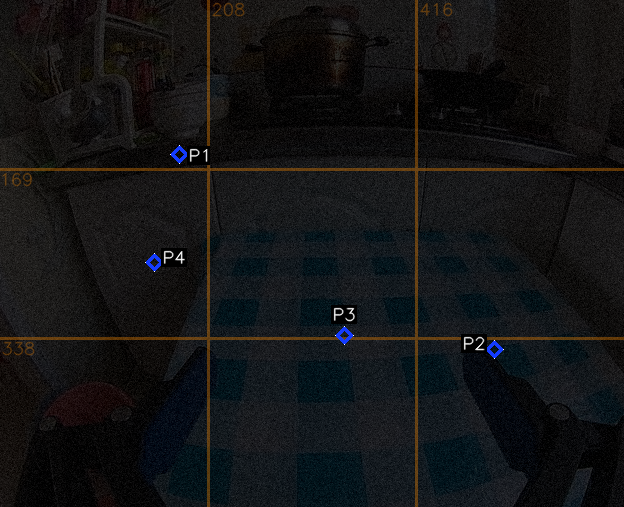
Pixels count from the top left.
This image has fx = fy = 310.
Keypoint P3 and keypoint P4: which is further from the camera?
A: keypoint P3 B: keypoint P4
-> B
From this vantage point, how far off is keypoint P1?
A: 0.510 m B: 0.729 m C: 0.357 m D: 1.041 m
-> A
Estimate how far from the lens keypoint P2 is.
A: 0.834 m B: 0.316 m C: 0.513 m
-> B
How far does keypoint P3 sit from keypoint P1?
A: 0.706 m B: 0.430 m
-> B
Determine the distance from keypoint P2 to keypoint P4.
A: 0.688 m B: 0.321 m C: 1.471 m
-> A
